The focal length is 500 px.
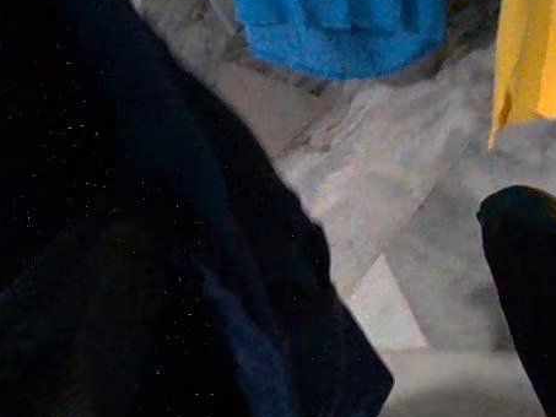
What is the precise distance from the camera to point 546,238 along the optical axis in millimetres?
77

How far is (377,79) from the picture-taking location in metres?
1.036

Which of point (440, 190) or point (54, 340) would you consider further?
point (440, 190)

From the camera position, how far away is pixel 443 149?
2.870 ft

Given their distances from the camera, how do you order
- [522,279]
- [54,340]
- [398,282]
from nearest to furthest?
[54,340] → [522,279] → [398,282]

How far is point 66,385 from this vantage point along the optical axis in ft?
0.205

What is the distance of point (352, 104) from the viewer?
3.301ft

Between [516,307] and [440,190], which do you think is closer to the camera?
[516,307]

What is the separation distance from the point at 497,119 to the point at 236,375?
731 millimetres

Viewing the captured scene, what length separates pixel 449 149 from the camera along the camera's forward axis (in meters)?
0.871

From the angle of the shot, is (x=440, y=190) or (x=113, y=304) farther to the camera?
(x=440, y=190)

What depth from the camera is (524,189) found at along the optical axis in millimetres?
96

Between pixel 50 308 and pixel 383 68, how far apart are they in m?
0.921

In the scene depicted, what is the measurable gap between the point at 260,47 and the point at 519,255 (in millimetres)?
785

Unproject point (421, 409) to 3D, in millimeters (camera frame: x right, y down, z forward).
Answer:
(192, 268, 665)

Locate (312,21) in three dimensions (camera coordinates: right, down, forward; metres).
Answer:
(0.056, -0.305, 0.795)

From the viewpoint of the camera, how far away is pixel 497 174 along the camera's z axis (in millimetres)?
817

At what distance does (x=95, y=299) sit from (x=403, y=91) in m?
0.990

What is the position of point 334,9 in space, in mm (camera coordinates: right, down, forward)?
(91, -322, 787)

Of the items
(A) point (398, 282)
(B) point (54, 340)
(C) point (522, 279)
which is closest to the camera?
(B) point (54, 340)

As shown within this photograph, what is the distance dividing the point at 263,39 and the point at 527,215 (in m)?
0.775

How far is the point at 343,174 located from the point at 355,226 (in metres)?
0.113

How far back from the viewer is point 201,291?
94 millimetres
